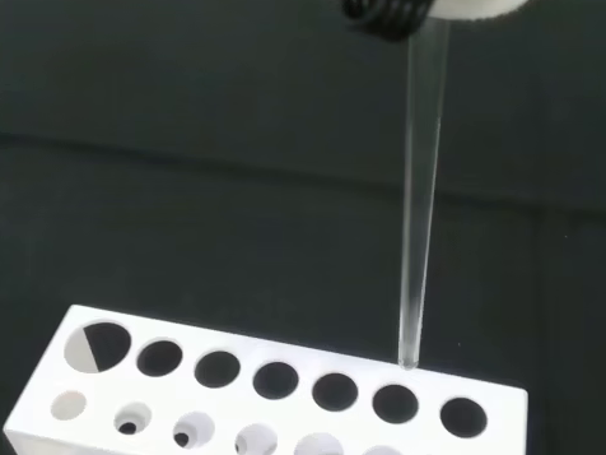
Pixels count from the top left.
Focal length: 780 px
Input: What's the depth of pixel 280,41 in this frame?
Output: Its depth is about 70.0 centimetres.
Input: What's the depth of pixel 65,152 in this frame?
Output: Its depth is about 60.1 centimetres.
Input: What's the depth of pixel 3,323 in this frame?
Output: Its depth is about 49.8 centimetres.
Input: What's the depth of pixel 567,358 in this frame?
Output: Its depth is about 47.8 centimetres.
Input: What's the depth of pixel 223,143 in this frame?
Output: Its depth is about 60.9 centimetres.
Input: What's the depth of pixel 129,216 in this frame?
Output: Its depth is about 55.8 centimetres.
